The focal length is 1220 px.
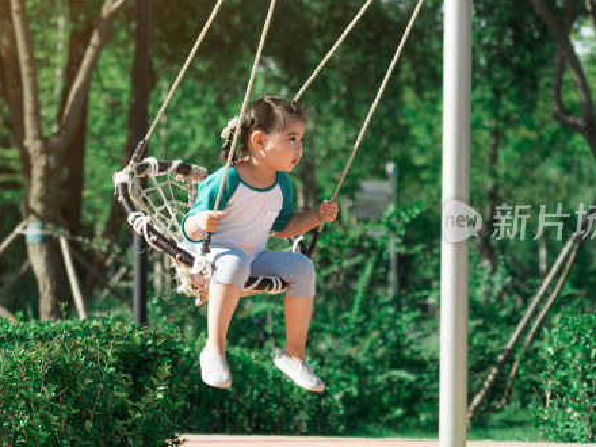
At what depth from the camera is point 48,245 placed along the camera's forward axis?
16.5 meters

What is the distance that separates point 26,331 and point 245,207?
3.46 metres

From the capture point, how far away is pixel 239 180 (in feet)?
21.8

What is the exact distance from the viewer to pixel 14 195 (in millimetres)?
32831

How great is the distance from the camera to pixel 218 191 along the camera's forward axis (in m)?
6.30

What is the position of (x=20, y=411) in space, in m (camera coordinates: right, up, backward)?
(-1.64, -1.11, -7.15)

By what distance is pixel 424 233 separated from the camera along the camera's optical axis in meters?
36.8

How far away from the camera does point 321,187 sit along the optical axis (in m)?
40.3

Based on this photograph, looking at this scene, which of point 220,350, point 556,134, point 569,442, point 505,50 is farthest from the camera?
point 556,134

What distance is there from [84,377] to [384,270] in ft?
28.0

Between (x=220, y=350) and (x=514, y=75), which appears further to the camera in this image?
(x=514, y=75)

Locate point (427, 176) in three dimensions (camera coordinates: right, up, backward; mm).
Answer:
(4119, 1495, -39513)

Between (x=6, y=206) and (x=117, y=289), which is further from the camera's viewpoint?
(x=6, y=206)

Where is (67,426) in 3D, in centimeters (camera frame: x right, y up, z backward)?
(-137, -121, -721)

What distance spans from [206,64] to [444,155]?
43.3 feet

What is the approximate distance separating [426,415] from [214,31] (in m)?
8.79

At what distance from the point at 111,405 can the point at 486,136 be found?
32.7 metres

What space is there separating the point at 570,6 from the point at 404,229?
3777mm

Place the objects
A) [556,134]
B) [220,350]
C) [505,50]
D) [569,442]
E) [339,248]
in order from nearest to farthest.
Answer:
[220,350]
[569,442]
[339,248]
[505,50]
[556,134]

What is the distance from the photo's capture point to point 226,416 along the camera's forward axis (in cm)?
1347

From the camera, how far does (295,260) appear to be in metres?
6.70

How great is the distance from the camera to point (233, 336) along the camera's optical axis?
16.0 metres
